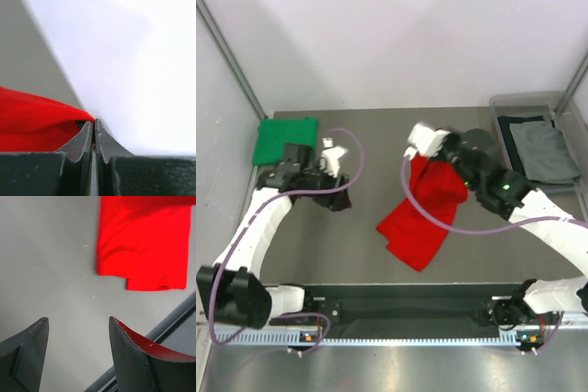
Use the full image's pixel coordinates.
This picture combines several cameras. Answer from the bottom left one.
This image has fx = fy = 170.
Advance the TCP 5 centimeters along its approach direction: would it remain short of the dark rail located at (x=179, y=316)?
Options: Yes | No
Yes
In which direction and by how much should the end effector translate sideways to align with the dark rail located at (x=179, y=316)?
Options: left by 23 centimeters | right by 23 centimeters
right by 23 centimeters
